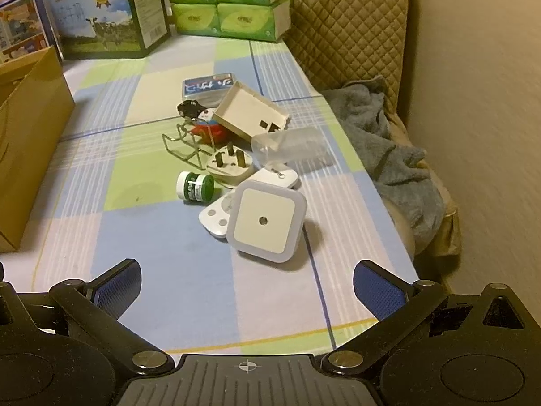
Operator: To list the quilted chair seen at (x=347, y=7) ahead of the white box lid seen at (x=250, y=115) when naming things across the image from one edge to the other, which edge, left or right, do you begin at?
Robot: Right
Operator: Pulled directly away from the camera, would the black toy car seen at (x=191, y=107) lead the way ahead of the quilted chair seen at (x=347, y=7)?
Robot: No
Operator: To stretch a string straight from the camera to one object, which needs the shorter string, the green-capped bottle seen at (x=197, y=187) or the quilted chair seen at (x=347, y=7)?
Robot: The green-capped bottle
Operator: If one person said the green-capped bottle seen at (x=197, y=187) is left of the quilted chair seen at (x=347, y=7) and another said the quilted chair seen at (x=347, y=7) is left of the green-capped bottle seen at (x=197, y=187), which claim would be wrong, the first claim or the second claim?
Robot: The second claim
